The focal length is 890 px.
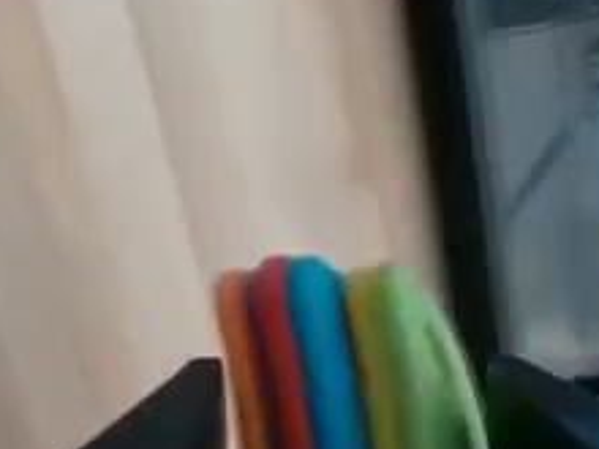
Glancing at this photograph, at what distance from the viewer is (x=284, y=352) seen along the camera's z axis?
9.4 centimetres

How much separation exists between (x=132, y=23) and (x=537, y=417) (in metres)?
0.089

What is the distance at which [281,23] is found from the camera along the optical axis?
0.613 feet

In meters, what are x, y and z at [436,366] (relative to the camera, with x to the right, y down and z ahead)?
(0.015, 0.015, 0.094)

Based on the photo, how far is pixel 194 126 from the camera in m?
0.157

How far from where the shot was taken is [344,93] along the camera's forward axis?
214mm

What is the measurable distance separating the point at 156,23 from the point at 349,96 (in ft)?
0.252

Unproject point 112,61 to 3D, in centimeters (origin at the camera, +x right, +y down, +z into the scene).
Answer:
(-2.9, -2.5, 13.7)

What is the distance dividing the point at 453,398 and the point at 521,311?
230 millimetres

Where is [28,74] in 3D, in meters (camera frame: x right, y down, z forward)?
(-0.037, -0.021, 0.122)

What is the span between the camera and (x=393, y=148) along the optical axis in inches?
9.45

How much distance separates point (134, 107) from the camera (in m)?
0.142

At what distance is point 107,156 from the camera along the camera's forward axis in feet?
0.446

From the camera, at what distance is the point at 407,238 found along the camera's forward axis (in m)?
0.249

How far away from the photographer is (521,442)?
0.095 meters

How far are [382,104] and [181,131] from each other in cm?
9.4
